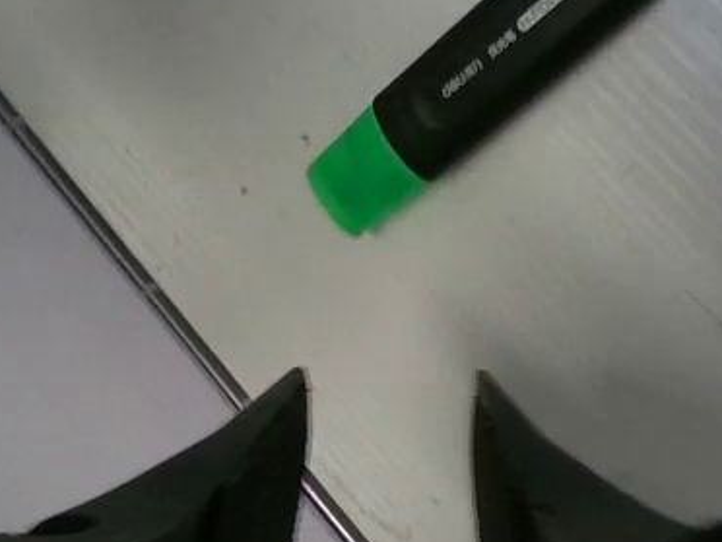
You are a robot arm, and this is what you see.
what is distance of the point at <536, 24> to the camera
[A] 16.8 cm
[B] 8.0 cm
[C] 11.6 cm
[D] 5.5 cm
A
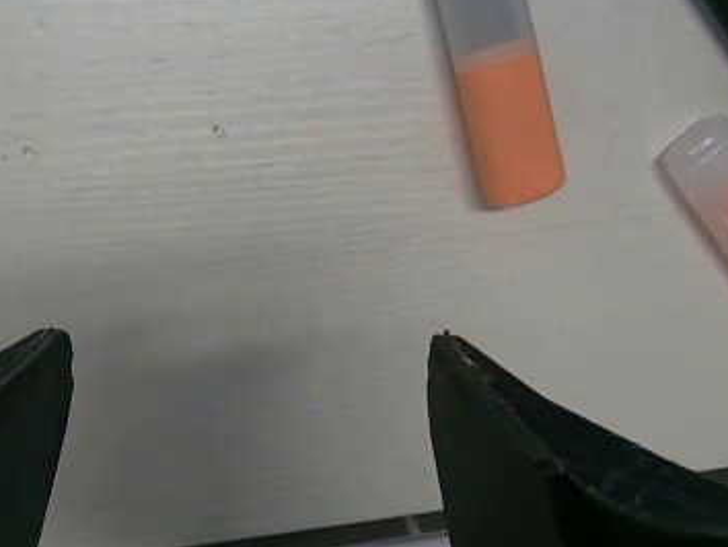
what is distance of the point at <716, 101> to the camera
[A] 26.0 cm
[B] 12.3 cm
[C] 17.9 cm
A
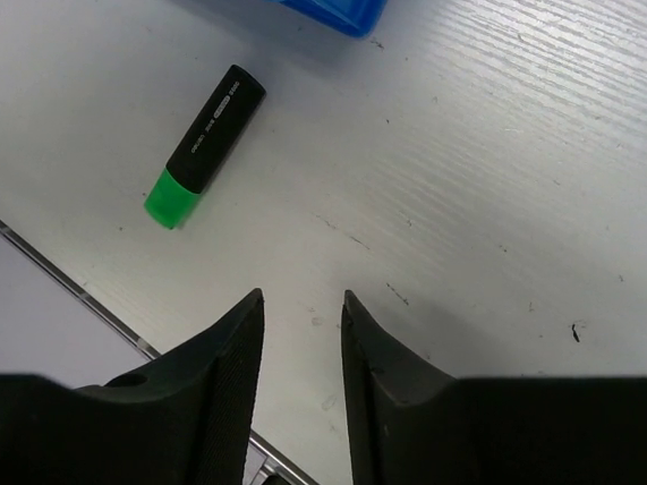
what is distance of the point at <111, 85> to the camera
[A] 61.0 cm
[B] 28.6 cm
B
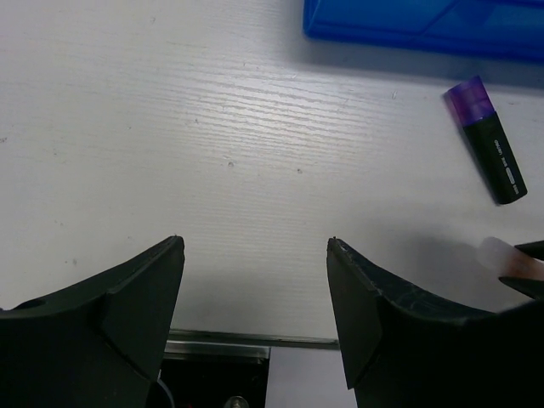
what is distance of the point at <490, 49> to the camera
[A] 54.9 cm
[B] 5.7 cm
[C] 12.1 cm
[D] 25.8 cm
D
